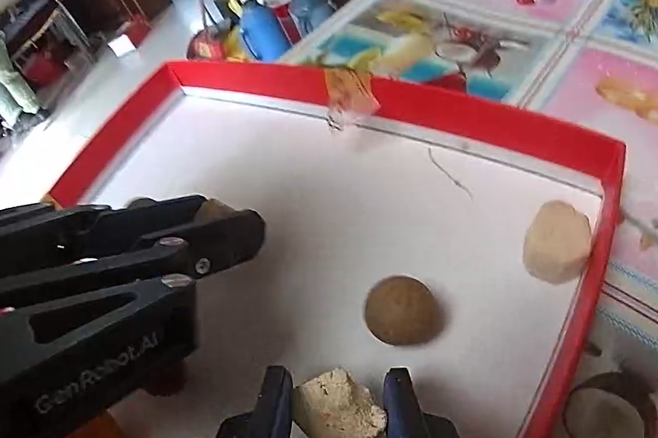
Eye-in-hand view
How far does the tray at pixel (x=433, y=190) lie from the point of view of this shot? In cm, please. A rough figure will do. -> I'd estimate 18 cm.
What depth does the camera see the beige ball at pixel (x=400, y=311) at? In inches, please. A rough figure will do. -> 5 in or so.
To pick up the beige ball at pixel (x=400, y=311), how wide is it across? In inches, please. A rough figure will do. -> It measures about 1 in.
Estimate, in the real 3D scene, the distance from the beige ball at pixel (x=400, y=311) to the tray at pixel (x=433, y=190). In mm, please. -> About 65 mm.
